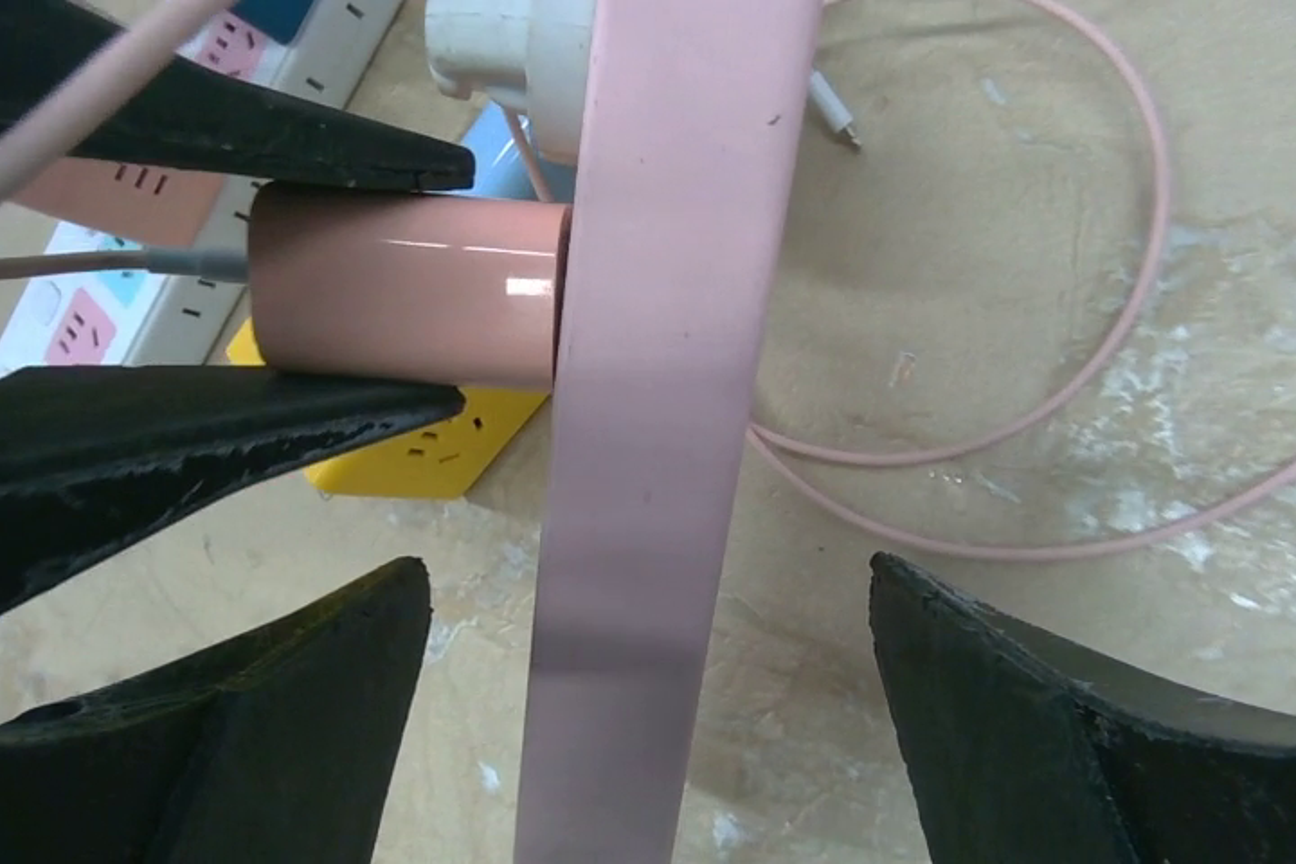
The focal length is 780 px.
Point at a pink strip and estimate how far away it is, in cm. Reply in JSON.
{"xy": [701, 63], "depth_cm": 9.5}
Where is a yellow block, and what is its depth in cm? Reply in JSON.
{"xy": [425, 463], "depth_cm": 21.9}
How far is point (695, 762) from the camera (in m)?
0.210
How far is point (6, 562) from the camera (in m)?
0.071
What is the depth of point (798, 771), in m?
0.198
